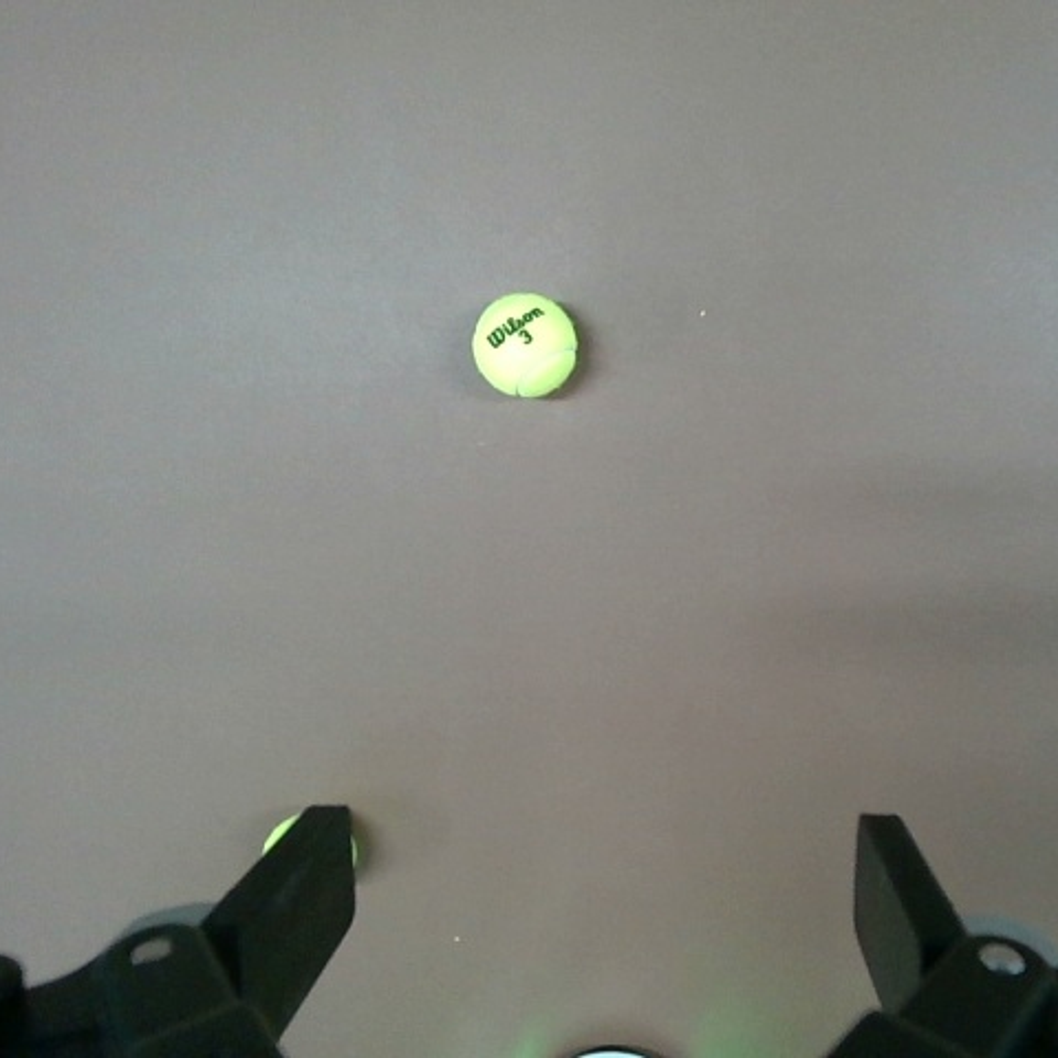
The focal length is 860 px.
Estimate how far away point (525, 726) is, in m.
0.665
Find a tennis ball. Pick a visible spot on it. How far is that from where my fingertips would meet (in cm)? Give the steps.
Where the fingertips would meet: pixel (605, 861), depth: about 16.4 cm
Tennis ball: pixel (527, 344), depth: about 56.3 cm
Forward = object depth - fingertip depth = 56.3 - 16.4 = 39.9 cm
Right of the fingertips: about -7.6 cm
Down from the fingertips: about -19.0 cm
Straight-line distance = sqrt(forward^2 + right^2 + down^2) = sqrt(39.9^2 + (-7.6)^2 + (-19.0)^2) = 44.8 cm
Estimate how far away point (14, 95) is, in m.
0.594
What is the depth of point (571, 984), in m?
0.703
